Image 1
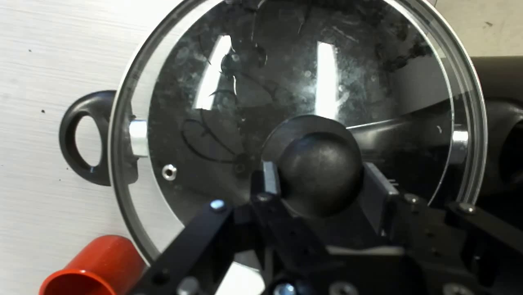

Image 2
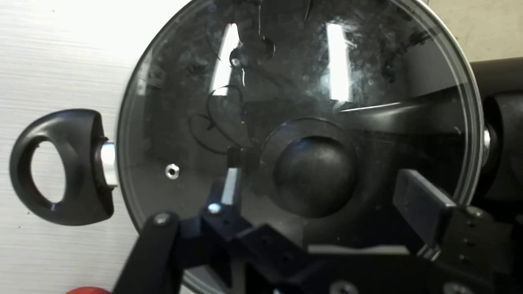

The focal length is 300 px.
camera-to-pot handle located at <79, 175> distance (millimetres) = 207
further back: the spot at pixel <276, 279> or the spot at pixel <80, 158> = spot at pixel <80, 158>
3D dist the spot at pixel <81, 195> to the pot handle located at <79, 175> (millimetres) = 14
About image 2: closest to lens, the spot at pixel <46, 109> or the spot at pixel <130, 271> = spot at pixel <130, 271>
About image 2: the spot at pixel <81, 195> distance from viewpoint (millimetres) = 210
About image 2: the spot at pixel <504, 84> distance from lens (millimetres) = 257
